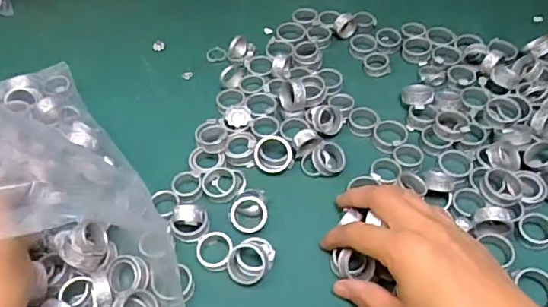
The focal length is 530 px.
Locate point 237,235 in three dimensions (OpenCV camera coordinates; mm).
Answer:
(-25, 56, 361)

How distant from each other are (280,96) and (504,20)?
253mm

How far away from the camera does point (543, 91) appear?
434mm

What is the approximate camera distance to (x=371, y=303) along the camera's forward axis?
30.7 centimetres

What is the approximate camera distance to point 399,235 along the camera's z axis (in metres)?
0.291

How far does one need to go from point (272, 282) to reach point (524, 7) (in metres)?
0.400

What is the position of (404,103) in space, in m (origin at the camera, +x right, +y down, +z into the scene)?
(0.108, -0.041, 0.436)

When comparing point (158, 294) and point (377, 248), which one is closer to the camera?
point (377, 248)

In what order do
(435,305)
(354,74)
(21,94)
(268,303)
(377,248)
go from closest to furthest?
(435,305) → (377,248) → (268,303) → (21,94) → (354,74)

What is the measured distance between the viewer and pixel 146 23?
53.3 cm

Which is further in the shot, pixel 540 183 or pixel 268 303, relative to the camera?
pixel 540 183

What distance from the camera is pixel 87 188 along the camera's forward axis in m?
0.359

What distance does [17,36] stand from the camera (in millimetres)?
516

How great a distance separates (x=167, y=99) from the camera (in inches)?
17.93

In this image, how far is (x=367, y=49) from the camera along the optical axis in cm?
48.1

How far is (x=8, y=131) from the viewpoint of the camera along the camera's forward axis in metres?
0.386

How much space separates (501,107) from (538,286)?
0.490 ft

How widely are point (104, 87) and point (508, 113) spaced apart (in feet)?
1.101

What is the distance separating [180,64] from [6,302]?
279mm

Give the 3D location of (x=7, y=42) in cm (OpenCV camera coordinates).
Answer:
(-25.4, -10.6, 50.4)

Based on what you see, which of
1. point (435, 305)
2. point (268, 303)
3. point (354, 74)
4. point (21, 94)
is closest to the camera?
point (435, 305)

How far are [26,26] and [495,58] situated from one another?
0.446 metres

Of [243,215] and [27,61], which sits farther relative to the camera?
[27,61]
